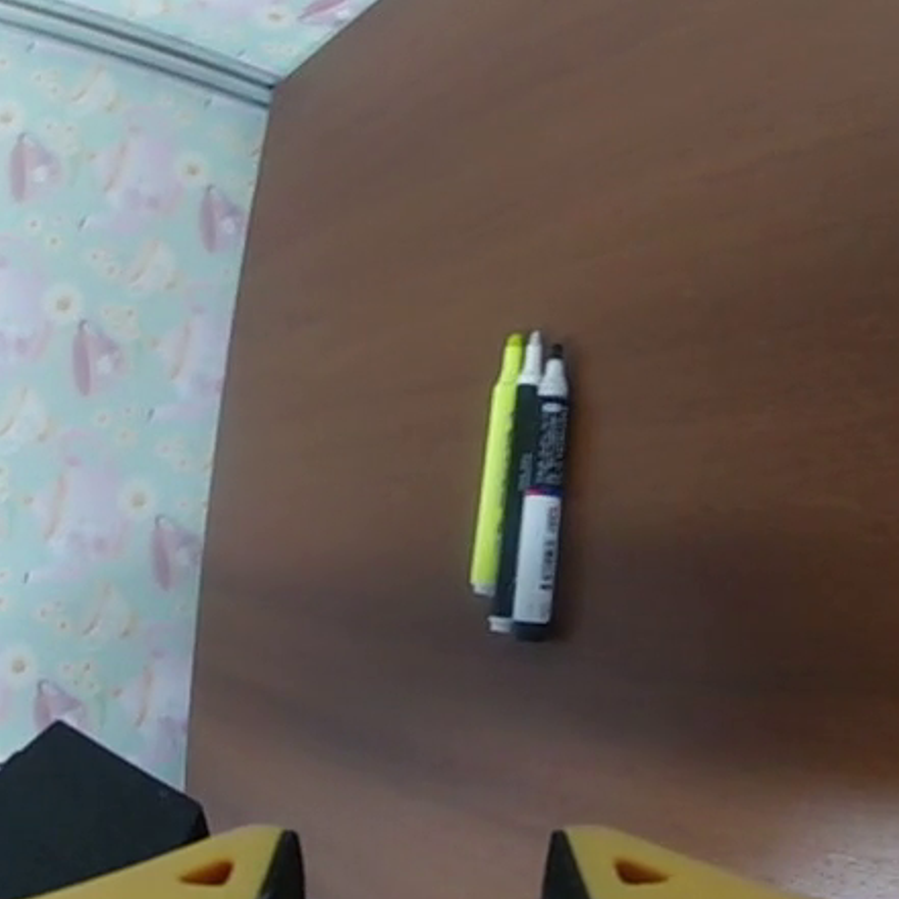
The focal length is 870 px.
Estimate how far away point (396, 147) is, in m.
0.566
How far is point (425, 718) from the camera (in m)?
0.431
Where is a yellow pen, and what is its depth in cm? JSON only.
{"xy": [502, 408], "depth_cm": 40.7}
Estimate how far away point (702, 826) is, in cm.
28.6
